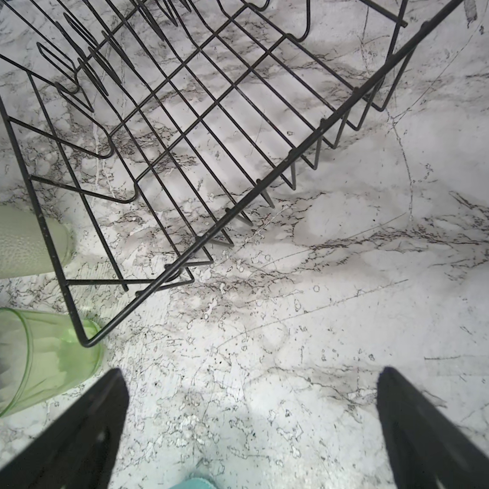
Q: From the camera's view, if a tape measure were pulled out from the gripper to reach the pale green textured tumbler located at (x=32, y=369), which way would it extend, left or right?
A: left
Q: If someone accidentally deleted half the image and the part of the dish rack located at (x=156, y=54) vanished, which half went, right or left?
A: left
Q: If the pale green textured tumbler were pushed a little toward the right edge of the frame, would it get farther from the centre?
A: no
